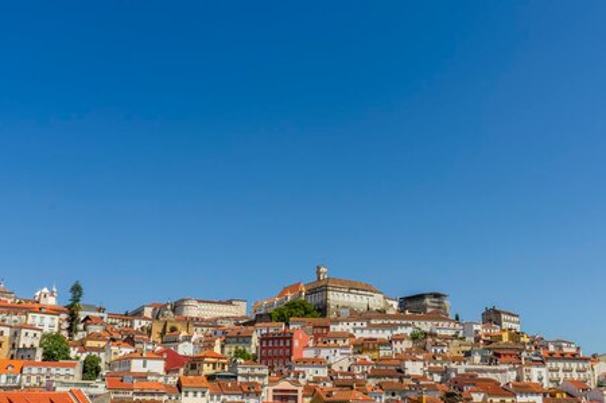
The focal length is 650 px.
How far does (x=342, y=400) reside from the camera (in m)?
69.5

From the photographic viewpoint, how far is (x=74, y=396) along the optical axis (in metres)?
37.0

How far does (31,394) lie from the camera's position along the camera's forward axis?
35.1 m

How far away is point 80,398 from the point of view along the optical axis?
37.2 m

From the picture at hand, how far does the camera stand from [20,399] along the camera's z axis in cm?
3415
